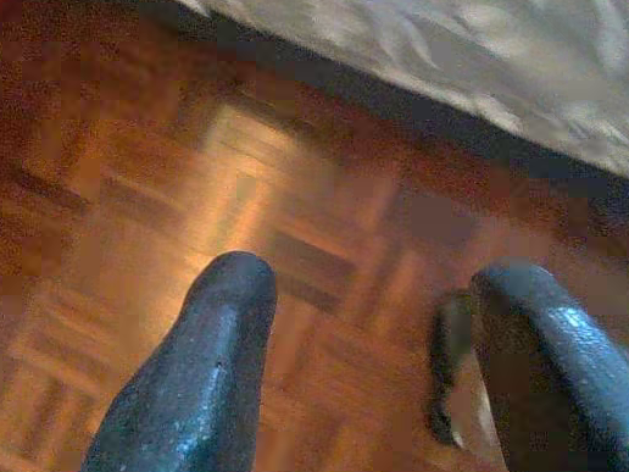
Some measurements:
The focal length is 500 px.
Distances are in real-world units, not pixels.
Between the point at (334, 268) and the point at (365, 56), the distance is 320 mm.
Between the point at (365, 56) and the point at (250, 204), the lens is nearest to the point at (365, 56).
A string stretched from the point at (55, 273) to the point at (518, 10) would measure 692 mm.
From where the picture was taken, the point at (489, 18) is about 356 mm away.
